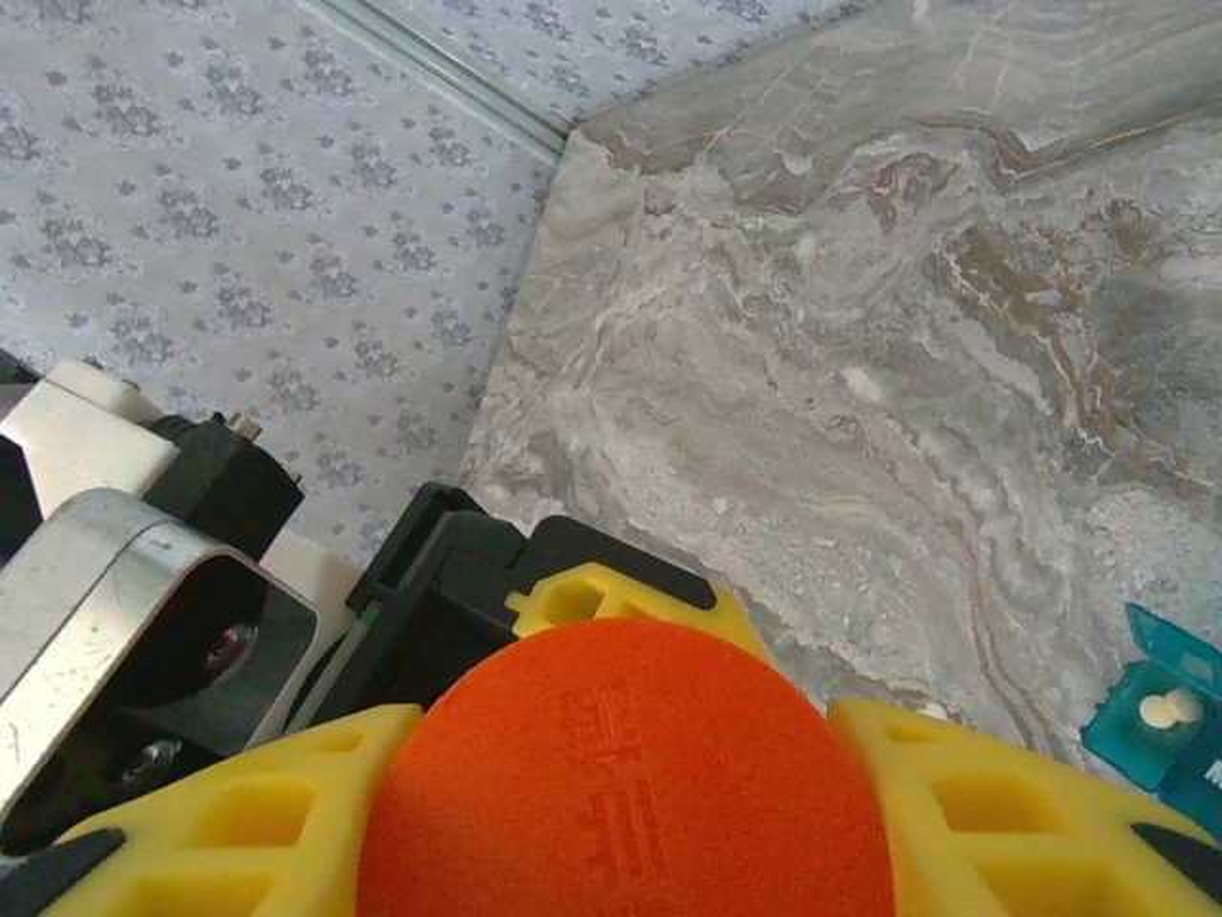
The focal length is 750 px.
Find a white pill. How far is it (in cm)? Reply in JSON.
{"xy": [1186, 705], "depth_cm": 25.8}
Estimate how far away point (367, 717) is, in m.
0.089
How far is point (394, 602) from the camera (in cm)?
15.3
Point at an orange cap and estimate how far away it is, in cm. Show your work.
Position in the image: (617, 768)
Opposite edges: (390, 767), (856, 767)
Size in the image = 856 - 390 = 466 px
Physical size: about 4.5 cm
Distance = focal length * physical size / size in the image = 750 * 4.5 / 466 = 7.2 cm
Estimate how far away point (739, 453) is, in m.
0.468
